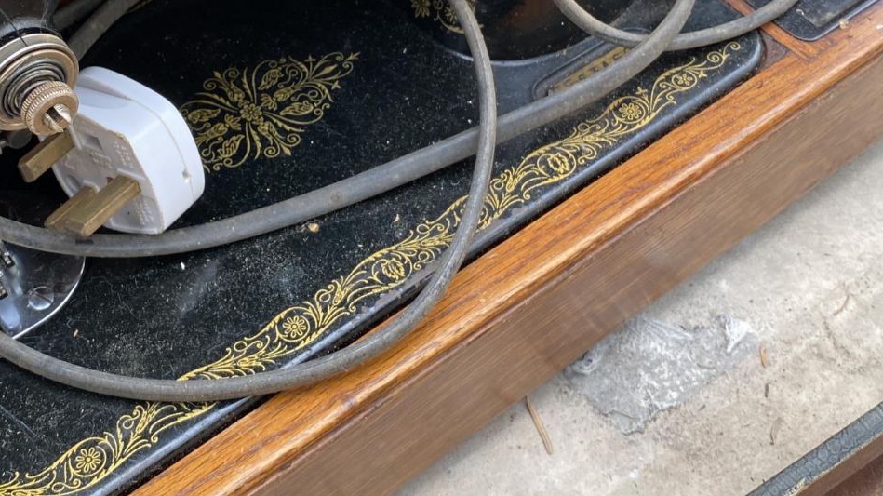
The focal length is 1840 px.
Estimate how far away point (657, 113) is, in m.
0.581
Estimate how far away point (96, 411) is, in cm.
51.5
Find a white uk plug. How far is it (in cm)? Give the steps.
Position in the image: (133, 149)
Endpoints: (81, 71), (178, 217)
Apparent span = sqrt((178 - 81)^2 + (217 - 71)^2) = 175 px
Actual span: about 5.1 cm
Depth = focal length * actual span / apparent span = 1840 * 5.1 / 175 = 53.6 cm
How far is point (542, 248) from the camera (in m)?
0.553
